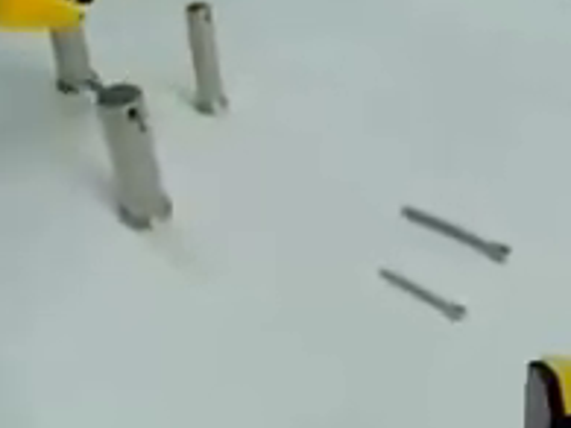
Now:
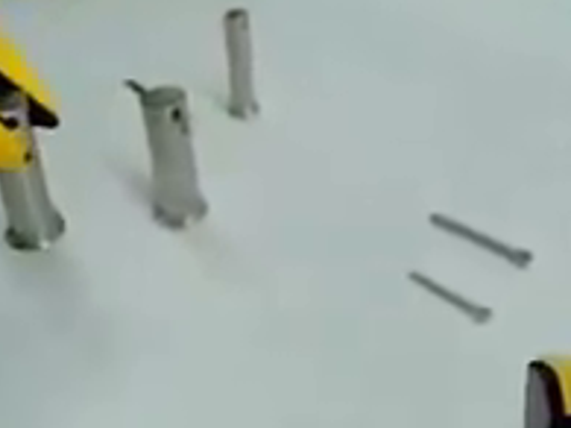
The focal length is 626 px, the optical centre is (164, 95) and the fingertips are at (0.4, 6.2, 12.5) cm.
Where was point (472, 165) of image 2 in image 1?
[448, 155]
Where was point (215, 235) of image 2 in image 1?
[182, 234]
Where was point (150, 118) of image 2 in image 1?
[108, 117]
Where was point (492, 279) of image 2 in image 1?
[468, 274]
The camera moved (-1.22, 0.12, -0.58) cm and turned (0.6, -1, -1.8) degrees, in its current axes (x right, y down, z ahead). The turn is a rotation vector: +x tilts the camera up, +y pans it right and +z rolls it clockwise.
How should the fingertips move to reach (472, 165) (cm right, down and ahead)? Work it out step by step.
Same point in image 1: (448, 155)
Lens distortion: too large to triangulate
Estimated depth ≈ 29.1 cm
Right of the camera ≈ 15.8 cm
Down from the camera ≈ 3.6 cm
From the fingertips = (right, down, depth) − fingertips = (15.8, 3.6, 29.1) − (0.4, 6.2, 12.5) = (15.4, -2.6, 16.6) cm
Would the fingertips close on that exact spot? no
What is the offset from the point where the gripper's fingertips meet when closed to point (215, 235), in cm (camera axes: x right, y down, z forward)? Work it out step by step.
Same point in image 1: (182, 234)
Lens distortion: small
With the camera's turn undone = (182, 234) rotated by (-0.6, 1, 1.8) degrees = (189, 242)
Disparity in x = 189 − 215 = -26 px
Pixels from centre = 189 − 164 = 25 px
Depth = (focal length × move right − pixels from centre × move ahead) / disparity = (626 × (-1.22) − 25 × (-0.58)) / (-26) = (-763.72 − (-14.5)) / (-26) = -749.22 / (-26) = 28.8 cm
Right of the camera ≈ 2.4 cm
Down from the camera ≈ 6.6 cm
From the fingertips = (right, down, depth) − fingertips = (2.4, 6.6, 28.8) − (0.4, 6.2, 12.5) = (2.0, 0.4, 16.3) cm
Would the fingertips close on that exact spot? no
